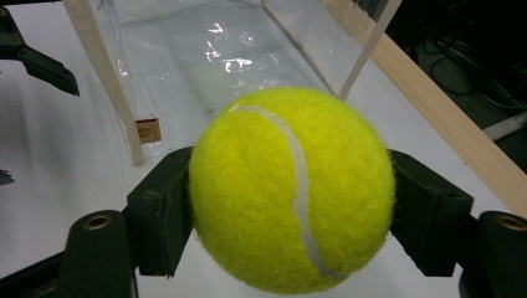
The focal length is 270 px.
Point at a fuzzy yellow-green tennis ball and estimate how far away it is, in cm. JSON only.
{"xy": [293, 183], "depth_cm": 6.5}
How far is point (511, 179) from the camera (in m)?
0.339
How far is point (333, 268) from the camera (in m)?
0.068
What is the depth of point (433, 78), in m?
1.418
